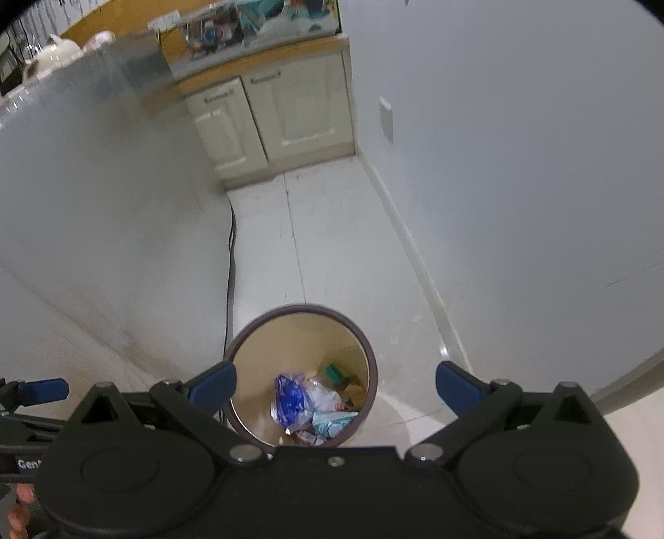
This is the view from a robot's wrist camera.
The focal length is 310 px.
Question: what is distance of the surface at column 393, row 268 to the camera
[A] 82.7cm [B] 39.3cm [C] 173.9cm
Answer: [A] 82.7cm

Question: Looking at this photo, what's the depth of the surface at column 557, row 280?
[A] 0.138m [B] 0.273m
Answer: [B] 0.273m

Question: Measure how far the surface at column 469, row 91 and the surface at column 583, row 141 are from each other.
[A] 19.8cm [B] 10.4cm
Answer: [A] 19.8cm

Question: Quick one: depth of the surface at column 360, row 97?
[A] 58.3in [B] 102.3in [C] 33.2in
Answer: [C] 33.2in

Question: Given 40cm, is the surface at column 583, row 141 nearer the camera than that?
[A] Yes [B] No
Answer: [A] Yes

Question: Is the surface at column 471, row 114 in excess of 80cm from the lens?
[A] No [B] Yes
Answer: [A] No

